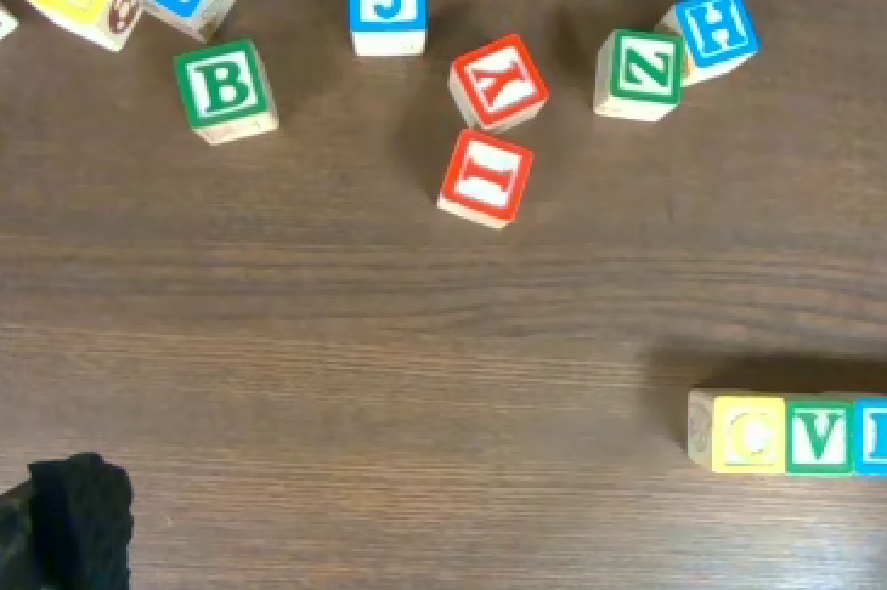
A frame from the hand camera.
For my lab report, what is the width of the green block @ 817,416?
1.0 inches

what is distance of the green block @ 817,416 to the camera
12.5 inches

